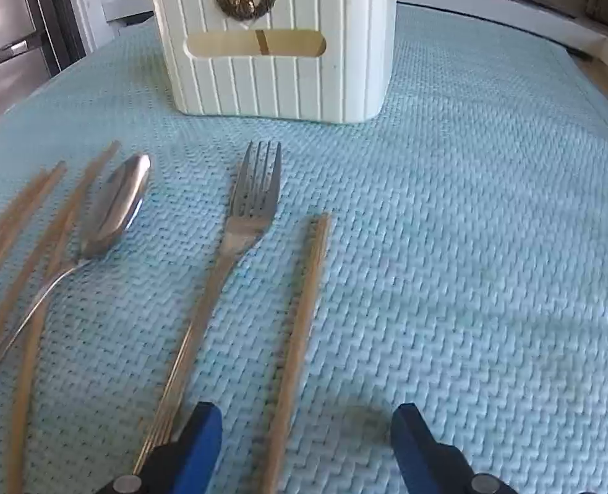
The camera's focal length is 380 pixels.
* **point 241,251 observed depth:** 17 centimeters
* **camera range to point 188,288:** 16 centimeters
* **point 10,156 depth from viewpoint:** 29 centimeters
